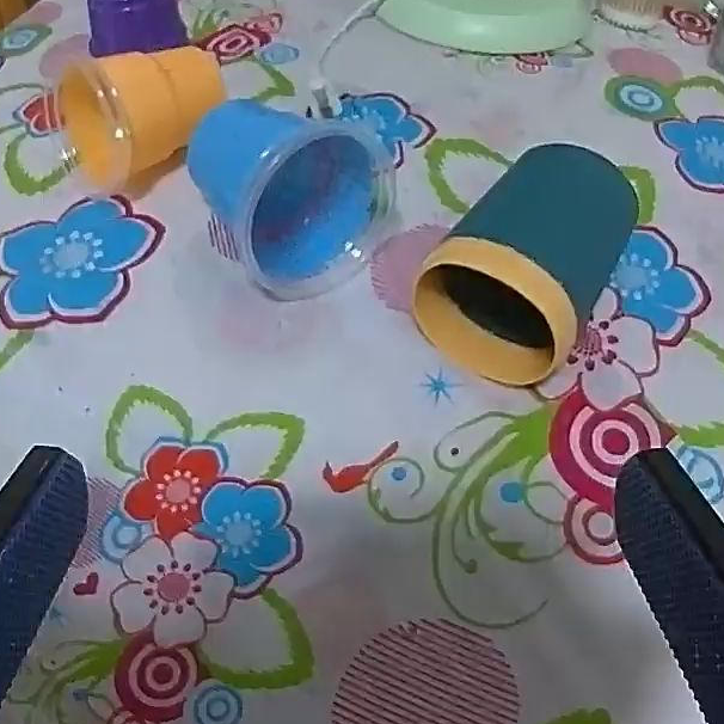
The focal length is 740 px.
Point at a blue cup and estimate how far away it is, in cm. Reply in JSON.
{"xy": [298, 191], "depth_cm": 34.6}
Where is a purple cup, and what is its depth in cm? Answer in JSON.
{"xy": [132, 2], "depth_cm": 38.3}
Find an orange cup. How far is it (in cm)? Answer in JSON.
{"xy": [126, 110], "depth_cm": 33.9}
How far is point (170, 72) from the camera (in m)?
0.36
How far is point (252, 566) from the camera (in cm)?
23.5
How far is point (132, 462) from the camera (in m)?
0.26
